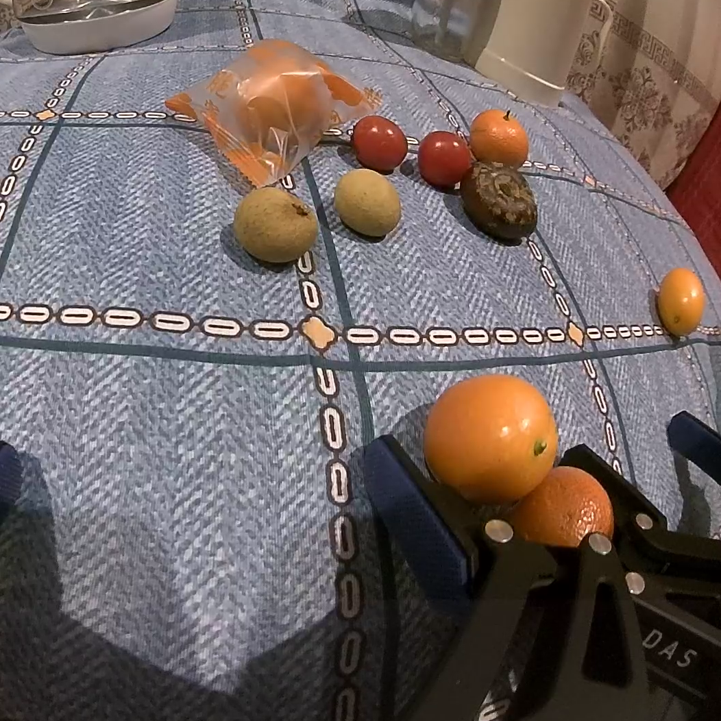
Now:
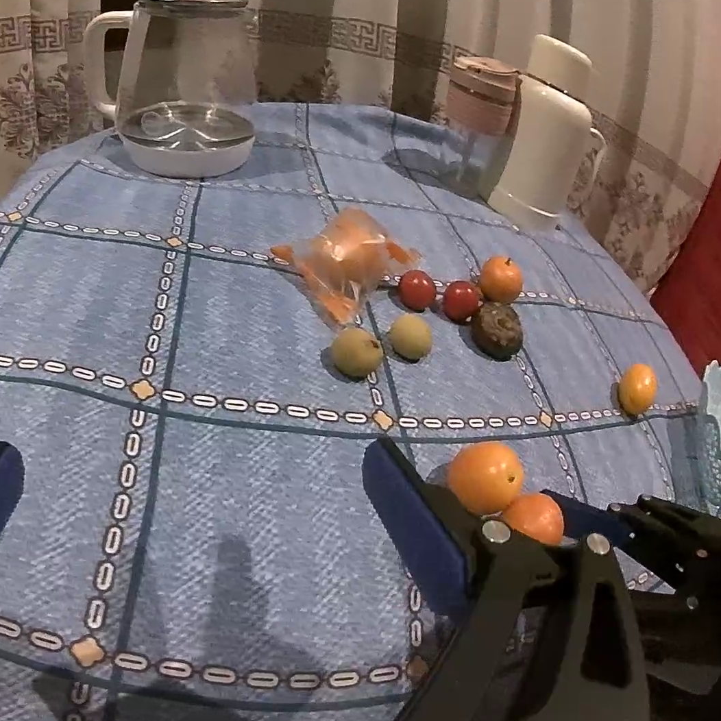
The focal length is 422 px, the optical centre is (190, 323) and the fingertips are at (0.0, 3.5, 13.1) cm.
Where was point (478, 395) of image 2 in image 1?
[477, 292]
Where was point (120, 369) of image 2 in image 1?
out of view
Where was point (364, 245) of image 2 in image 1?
[289, 77]
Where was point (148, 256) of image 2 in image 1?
[6, 136]
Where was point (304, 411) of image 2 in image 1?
[182, 321]
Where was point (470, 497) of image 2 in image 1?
[469, 476]
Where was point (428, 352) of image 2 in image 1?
[396, 226]
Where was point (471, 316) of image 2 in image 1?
[461, 182]
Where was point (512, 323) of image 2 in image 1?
[521, 192]
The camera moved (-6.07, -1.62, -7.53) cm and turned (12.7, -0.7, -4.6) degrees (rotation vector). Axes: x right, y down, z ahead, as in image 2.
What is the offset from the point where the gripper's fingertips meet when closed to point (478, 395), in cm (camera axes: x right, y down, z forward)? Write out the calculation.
In image 1: (477, 292)
Lens distortion: too large to triangulate
Depth ≈ 21.4 cm
Right of the camera ≈ 17.9 cm
Down from the camera ≈ 4.5 cm
From the fingertips = (right, down, depth) − fingertips = (17.9, 4.5, 21.4) − (0.0, 3.5, 13.1) = (17.9, 1.0, 8.3) cm
Would the fingertips close on that exact spot? no
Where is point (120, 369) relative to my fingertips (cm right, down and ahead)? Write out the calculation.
In image 1: out of view, so can't triangulate
Depth ≈ 22.3 cm
Right of the camera = (x − centre x) × depth / focal length = (120 − 190) × 22.3 / 422 = -3.7 cm
Down from the camera = (y − centre y) × depth / focal length = (369 − 323) × 22.3 / 422 = 2.4 cm
From the fingertips = (right, down, depth) − fingertips = (-3.7, 2.4, 22.3) − (0.0, 3.5, 13.1) = (-3.7, -1.1, 9.2) cm
Would the fingertips close on that exact spot? no
